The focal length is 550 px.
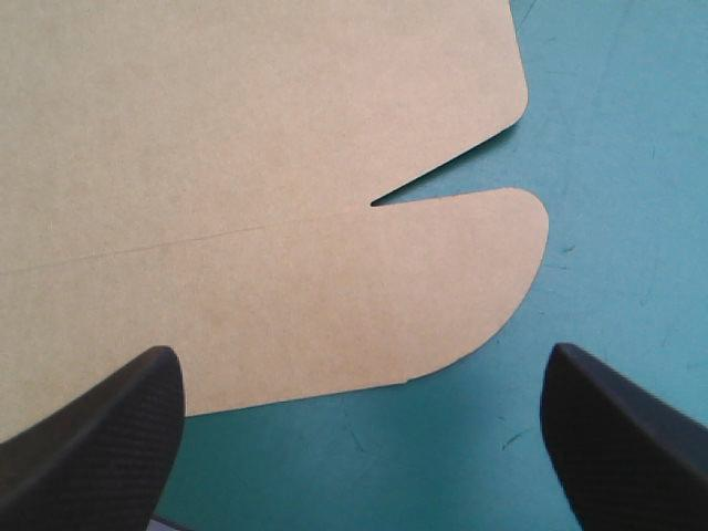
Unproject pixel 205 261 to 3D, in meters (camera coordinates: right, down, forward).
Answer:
(-0.087, 0.013, 0.323)

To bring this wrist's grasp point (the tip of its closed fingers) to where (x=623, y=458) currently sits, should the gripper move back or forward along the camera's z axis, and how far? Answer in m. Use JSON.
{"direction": "back", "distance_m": 0.033}

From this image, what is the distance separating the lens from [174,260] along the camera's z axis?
0.325 m

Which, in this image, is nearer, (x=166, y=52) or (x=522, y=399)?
(x=522, y=399)

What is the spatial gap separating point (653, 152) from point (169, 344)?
11.50 inches

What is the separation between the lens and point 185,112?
0.342 m

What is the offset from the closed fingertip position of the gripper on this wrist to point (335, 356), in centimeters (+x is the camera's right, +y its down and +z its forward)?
(-1.1, 3.3, 18.1)

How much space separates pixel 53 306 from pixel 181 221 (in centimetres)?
9.1

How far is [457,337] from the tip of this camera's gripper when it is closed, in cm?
18.5

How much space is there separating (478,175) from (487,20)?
9.6 cm

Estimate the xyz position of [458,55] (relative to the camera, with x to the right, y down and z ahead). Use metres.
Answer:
(0.063, -0.110, 0.328)

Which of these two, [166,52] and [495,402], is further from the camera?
[166,52]

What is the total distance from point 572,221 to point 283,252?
16.3 cm

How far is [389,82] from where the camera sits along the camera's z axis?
0.330 meters

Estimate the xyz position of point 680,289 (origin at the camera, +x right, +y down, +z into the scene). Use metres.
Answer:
(0.172, 0.026, 0.290)

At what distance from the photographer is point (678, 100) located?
0.309m

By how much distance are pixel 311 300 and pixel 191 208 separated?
9.3 centimetres

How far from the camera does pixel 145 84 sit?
1.145 ft

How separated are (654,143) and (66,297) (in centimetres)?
34.9

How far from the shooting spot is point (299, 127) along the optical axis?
33.1 centimetres

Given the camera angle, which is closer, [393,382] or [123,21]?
[393,382]

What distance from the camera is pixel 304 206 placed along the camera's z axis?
322mm

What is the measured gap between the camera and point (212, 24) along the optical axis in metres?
0.351

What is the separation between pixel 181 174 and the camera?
335 millimetres

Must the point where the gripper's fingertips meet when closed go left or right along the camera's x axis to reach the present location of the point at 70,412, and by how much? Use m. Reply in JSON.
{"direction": "left", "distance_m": 0.047}
